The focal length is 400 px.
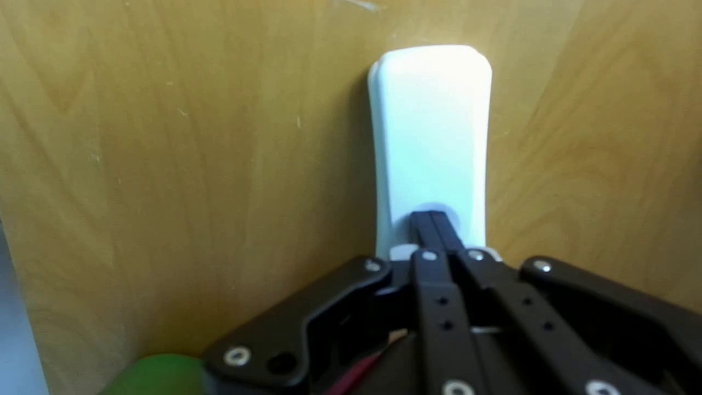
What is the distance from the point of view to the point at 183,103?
0.625 ft

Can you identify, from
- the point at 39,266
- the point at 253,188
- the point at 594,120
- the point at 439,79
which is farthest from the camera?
the point at 39,266

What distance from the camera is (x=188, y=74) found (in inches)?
7.21

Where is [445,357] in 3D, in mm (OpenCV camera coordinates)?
(17, 30, 76)

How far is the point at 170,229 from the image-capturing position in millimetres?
228

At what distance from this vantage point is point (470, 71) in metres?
0.15

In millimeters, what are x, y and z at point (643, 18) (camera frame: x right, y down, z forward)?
(113, -71, 158)

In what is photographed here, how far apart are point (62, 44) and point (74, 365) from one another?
24.0 centimetres

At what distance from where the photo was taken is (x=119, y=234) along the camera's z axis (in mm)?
234

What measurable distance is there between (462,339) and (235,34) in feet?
0.50

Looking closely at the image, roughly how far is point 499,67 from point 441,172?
0.169ft

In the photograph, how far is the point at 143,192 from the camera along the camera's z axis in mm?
217

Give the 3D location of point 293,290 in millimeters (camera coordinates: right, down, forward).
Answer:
(-37, 55, 243)

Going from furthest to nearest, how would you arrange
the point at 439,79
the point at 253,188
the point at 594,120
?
the point at 253,188
the point at 594,120
the point at 439,79

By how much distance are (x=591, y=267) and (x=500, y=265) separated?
0.13m

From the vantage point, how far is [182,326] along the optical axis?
0.877 ft

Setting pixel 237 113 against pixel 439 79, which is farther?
pixel 237 113

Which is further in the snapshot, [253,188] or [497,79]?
[253,188]

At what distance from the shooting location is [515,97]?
177 mm

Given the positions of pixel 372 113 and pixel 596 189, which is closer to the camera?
pixel 372 113

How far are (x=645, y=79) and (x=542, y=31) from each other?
0.05 m

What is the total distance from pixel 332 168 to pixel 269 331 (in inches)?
4.64

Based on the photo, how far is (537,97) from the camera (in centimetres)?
17.6
